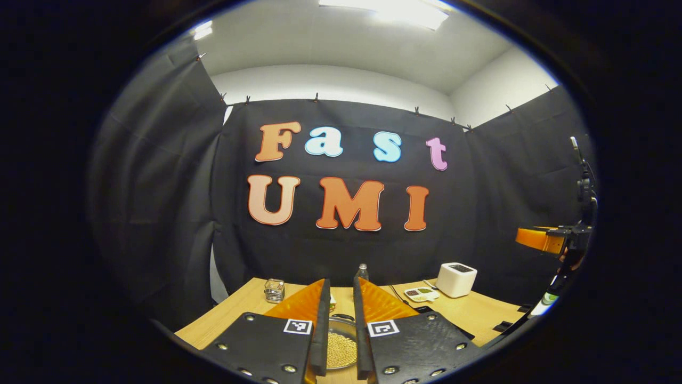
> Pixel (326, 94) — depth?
1329mm
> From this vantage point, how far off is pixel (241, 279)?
844mm
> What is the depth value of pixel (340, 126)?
950mm
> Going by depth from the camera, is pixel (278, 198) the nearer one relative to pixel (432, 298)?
no
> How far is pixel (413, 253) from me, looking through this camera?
892mm
